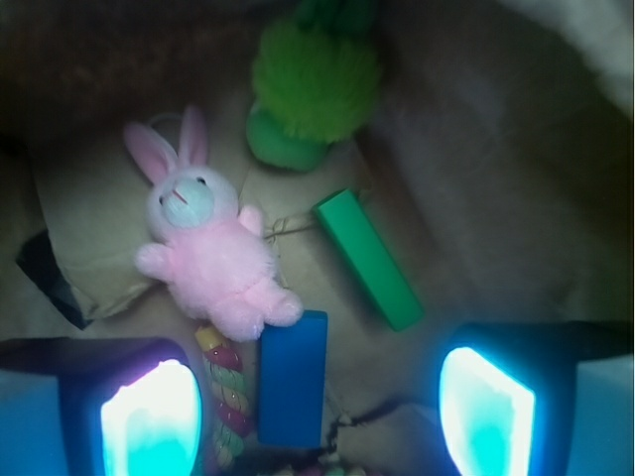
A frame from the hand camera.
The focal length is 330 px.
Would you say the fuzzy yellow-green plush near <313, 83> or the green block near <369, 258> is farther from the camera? The green block, by depth.
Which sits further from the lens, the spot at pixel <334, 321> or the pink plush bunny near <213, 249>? The spot at pixel <334, 321>, it's more distant.
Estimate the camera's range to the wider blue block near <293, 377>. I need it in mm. The depth is 157 millimeters.
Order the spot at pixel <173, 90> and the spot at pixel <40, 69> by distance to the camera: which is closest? Looks like the spot at pixel <40, 69>.
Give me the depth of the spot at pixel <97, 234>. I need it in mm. Close to 158 millimeters.
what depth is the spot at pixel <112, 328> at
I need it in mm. Depth: 162 millimeters.
